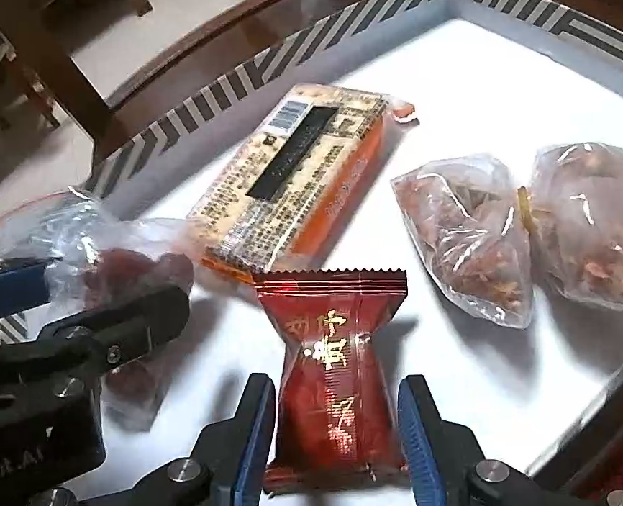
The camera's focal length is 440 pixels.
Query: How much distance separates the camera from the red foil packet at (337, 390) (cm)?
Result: About 12.4 centimetres from the camera.
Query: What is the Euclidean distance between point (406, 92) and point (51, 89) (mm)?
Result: The distance is about 261 millimetres.
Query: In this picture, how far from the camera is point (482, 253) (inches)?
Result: 5.0 inches from the camera.
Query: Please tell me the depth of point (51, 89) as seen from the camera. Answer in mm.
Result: It's 284 millimetres away.
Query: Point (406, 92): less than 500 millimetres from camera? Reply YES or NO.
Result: YES
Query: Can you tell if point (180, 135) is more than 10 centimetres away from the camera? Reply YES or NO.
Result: YES
